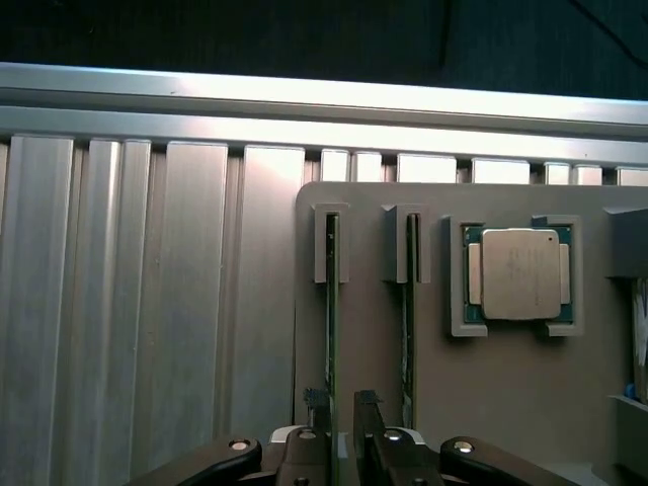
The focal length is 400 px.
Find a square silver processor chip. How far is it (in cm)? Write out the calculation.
Pixel: (520, 257)
Opposite edges: (520, 229), (520, 320)
Apparent size = 320 − 229 = 91 px
Physical size ≈ 4.3 cm
Distance from the camera = focal length × physical size ÷ apparent size = 400 × 4.3 ÷ 91 = 18.9 cm
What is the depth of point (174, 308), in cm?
20.4
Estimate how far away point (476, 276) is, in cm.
18.7
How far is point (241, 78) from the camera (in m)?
0.209
